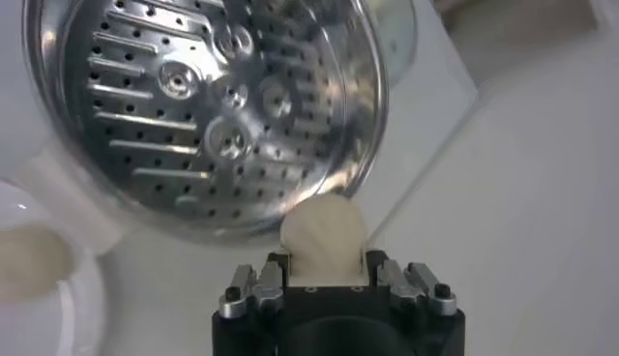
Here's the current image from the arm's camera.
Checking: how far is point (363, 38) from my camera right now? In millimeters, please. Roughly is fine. 345 mm.
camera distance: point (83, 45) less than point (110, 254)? Yes.
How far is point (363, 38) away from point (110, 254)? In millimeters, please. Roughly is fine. 388 mm.
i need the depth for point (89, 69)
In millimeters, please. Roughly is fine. 287 mm.
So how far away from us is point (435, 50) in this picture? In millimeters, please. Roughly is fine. 685 mm.
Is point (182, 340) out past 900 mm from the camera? No.
